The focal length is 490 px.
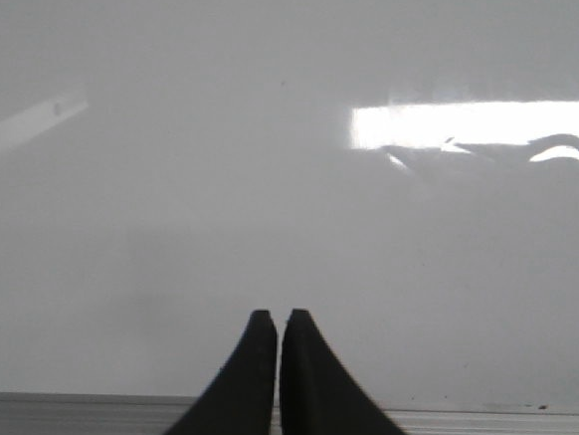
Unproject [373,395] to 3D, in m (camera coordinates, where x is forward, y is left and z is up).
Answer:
(0.181, -0.030, -0.064)

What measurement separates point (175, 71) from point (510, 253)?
15.4 cm

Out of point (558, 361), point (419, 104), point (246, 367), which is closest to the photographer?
point (246, 367)

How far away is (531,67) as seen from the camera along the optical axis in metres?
0.202

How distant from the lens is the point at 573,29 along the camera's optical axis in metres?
0.203

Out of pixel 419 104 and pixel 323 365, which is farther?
pixel 419 104

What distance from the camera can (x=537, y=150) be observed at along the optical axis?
197mm

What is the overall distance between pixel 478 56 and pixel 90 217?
0.172 m

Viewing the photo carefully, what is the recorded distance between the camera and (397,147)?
0.201 metres

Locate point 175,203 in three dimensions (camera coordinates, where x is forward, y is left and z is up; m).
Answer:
(0.201, 0.047, 0.006)

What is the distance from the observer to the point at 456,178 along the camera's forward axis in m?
0.192

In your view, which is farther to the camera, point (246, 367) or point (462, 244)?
point (462, 244)

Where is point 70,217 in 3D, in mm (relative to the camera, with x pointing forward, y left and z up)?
(198, 89, 0)

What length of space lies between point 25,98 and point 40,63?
0.65 inches

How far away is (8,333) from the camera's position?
18.9cm

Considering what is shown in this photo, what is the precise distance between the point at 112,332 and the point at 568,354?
0.167 m

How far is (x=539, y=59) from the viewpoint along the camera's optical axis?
0.664 ft

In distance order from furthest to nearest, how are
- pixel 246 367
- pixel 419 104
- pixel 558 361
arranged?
pixel 419 104 → pixel 558 361 → pixel 246 367

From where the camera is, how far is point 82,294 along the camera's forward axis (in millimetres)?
191

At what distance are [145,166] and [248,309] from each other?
71 millimetres

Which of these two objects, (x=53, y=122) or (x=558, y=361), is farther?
(x=53, y=122)

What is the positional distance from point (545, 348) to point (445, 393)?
40 mm

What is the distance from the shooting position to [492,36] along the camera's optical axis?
205mm
